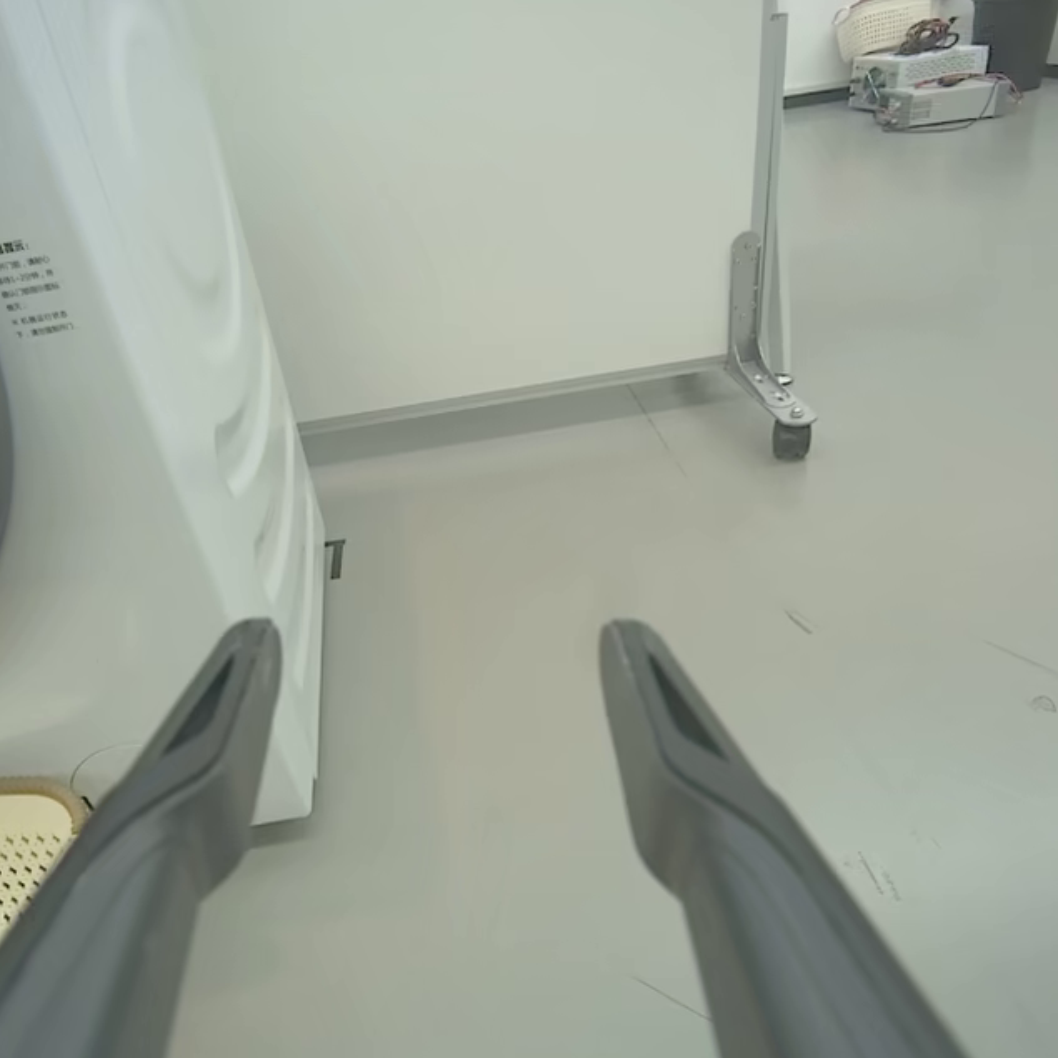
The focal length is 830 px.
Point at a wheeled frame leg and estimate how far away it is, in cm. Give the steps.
Pixel: (767, 384)
Endpoints: (731, 260), (790, 458)
Span in pixels = √((790 - 731)² + (458 - 260)²) = 207 px
Real span ≈ 25.4 cm
Distance from the camera = focal length × real span / span in pixels = 830 × 25.4 / 207 = 101.8 cm
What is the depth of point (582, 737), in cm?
70.7
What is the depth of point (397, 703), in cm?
77.2
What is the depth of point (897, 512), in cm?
89.0
